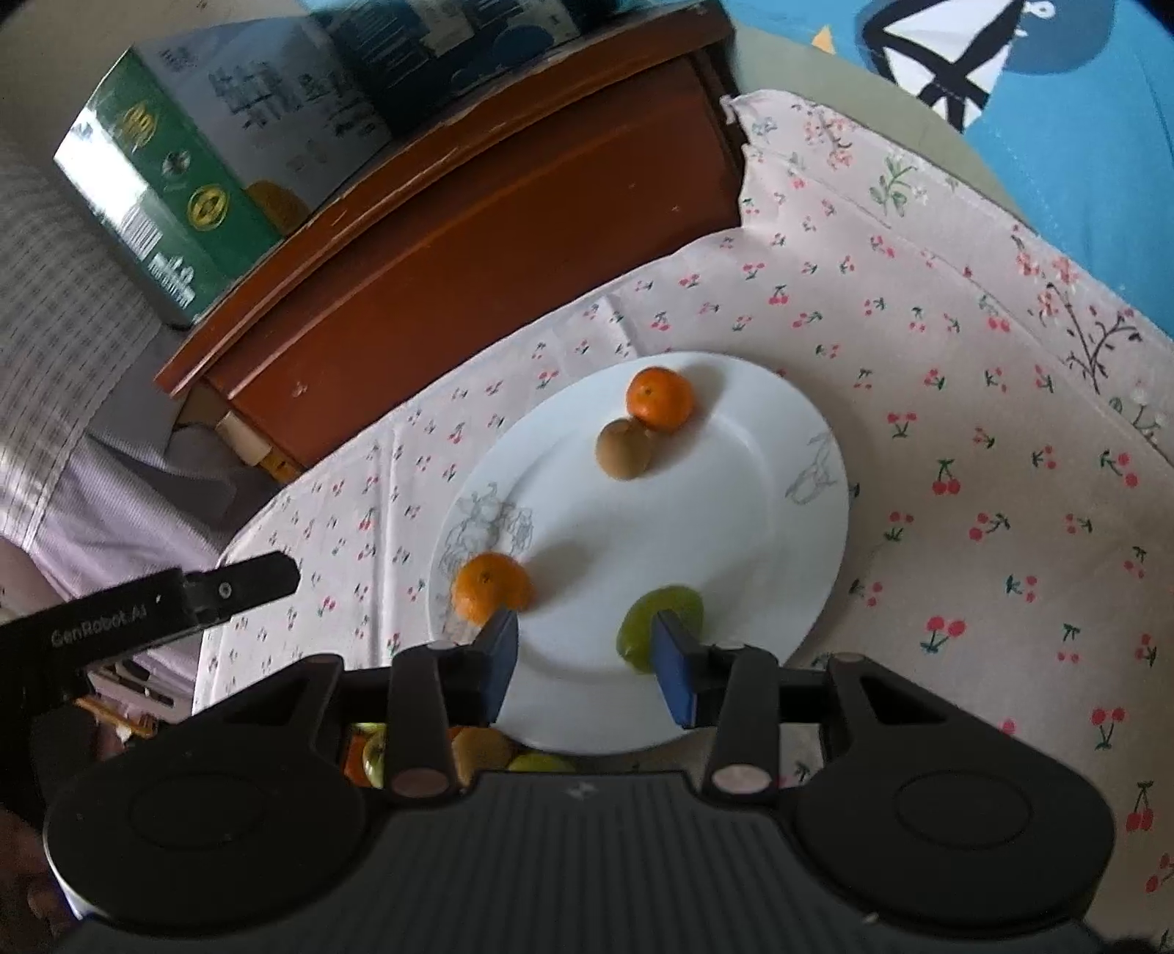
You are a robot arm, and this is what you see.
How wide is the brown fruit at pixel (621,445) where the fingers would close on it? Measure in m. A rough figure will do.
0.03
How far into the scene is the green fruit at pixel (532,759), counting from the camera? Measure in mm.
186
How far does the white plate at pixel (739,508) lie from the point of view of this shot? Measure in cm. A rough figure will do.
23
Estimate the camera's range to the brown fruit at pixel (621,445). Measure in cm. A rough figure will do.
25
